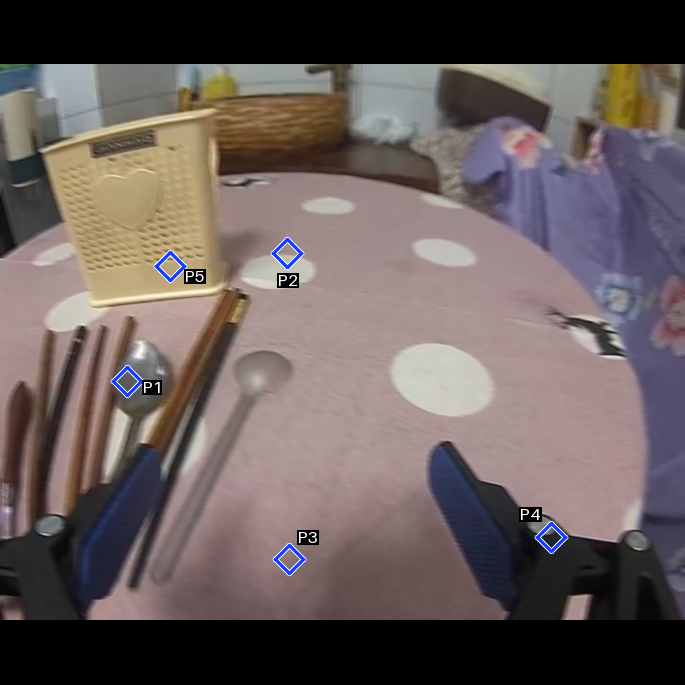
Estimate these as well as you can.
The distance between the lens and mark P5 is 11 inches.
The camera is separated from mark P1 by 8 inches.
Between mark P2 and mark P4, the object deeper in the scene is mark P2.
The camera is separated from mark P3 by 6 inches.
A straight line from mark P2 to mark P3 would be 12 inches long.
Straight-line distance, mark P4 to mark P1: 9 inches.
